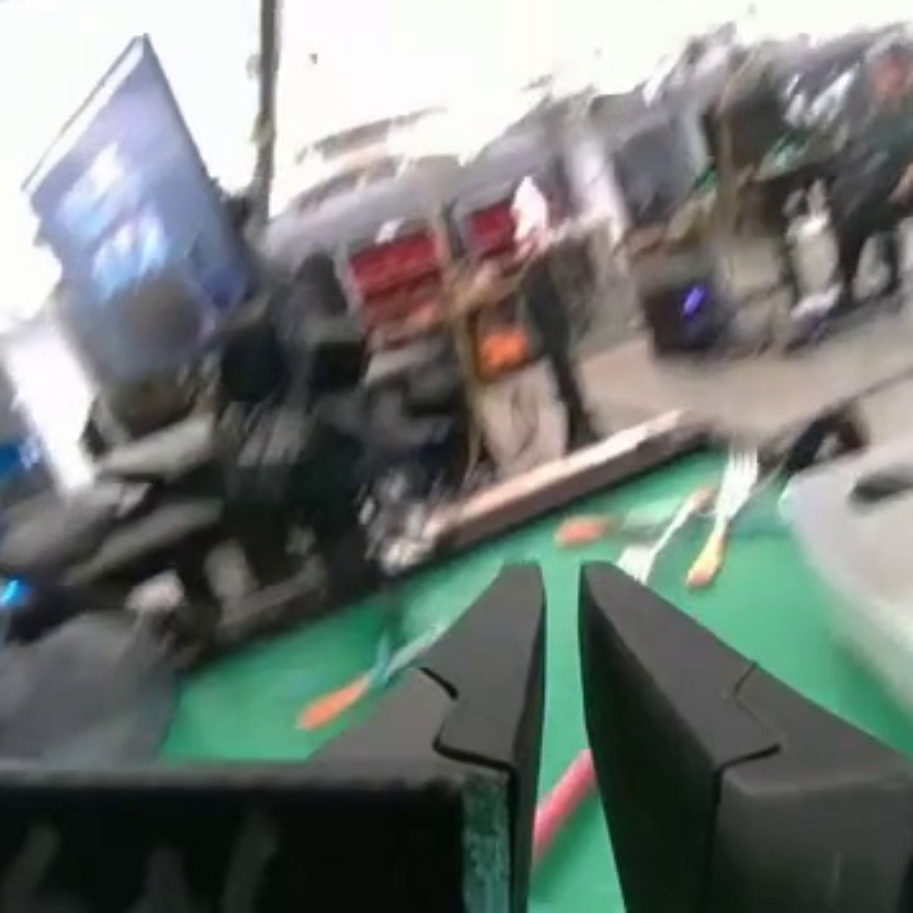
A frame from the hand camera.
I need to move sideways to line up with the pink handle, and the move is 2.7 cm to the right.
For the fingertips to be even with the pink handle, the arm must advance 20.7 cm.
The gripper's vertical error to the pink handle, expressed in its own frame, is 22.5 cm down.
